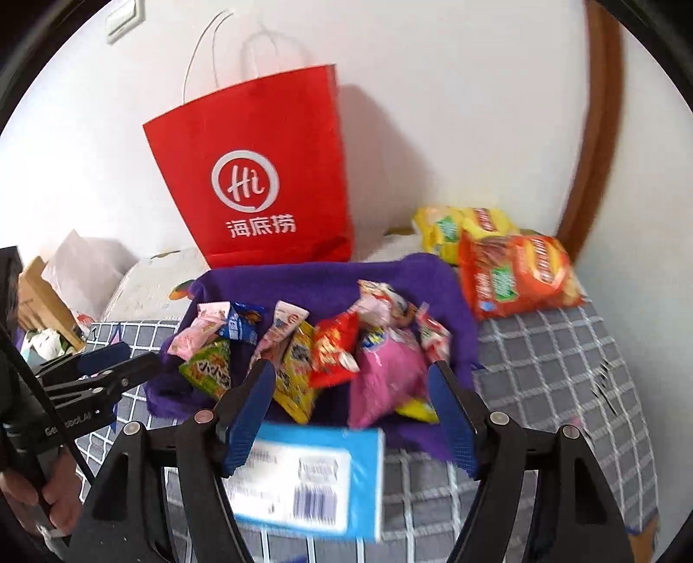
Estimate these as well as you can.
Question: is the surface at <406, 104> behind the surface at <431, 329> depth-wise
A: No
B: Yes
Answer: B: Yes

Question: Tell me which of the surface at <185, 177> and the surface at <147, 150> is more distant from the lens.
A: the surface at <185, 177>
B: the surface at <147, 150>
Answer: B: the surface at <147, 150>

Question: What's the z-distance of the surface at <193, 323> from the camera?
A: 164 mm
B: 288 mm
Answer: B: 288 mm

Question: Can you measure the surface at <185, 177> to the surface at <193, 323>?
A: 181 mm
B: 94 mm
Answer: A: 181 mm

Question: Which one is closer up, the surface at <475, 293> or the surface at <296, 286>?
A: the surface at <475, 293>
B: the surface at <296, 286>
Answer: A: the surface at <475, 293>

